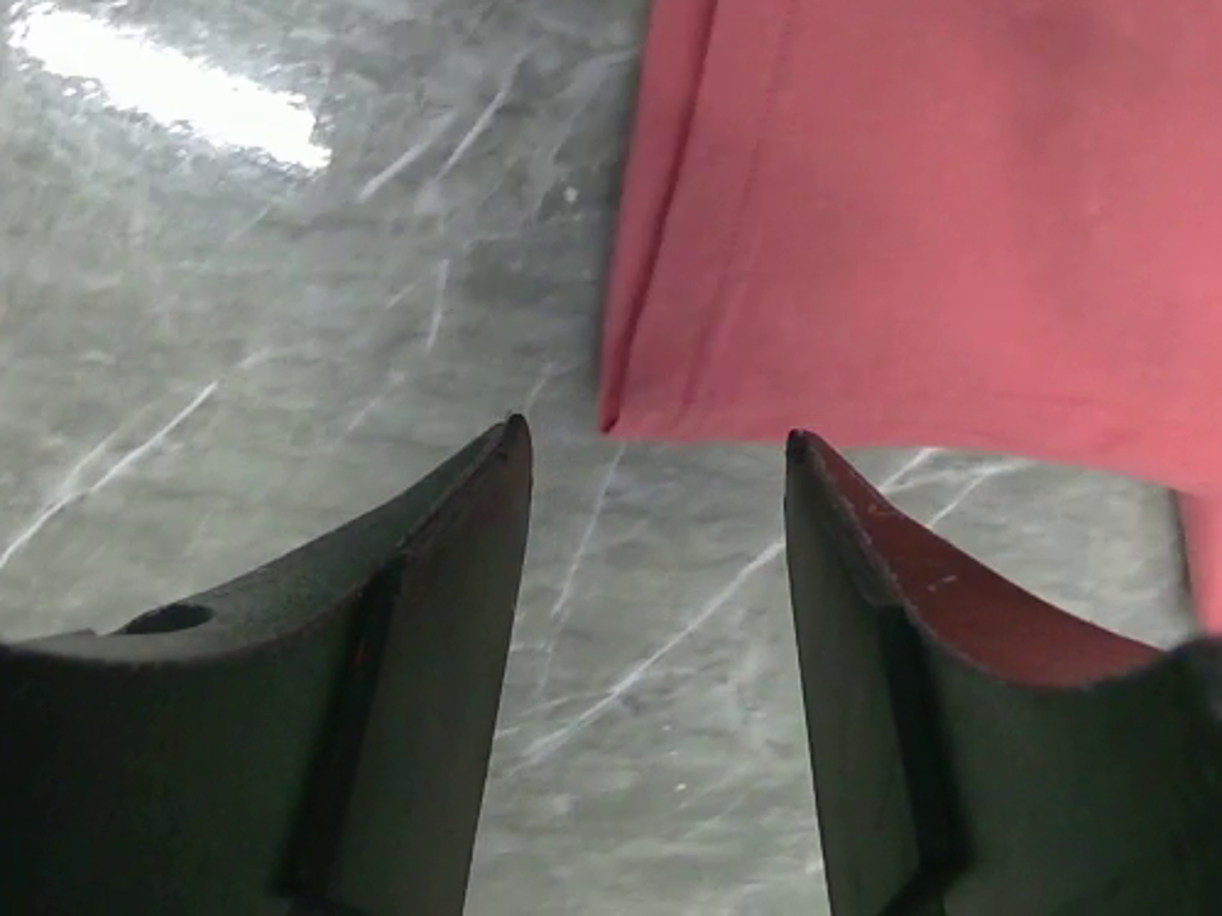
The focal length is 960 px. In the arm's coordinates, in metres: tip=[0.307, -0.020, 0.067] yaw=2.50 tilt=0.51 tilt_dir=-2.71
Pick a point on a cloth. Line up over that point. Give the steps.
Cloth: at (1059, 106)
Spot straight below the gripper: (599, 309)
Offset right in the image ≈ 0.099 m
Offset up in the image ≈ 0.038 m
Image right, in the arm's axes = (cos(yaw), sin(yaw)) = (cos(2.50), sin(2.50)) = (-0.801, 0.598)
Image up, in the arm's axes = (-sin(yaw), cos(yaw)) = (-0.598, -0.801)
Move = offset right × image right + offset up × image up = 0.099 × (-0.801, 0.598) + 0.038 × (-0.598, -0.801) = (-0.102, 0.029) m
Target = tip + move = (0.307, -0.020) + (-0.102, 0.029) = (0.205, 0.009) m
Distance to move = √((-0.102)² + 0.029²) = 0.106 m
Lined up to begin with (within 0.02 m)? 0.106 ≥ 0.02, so no
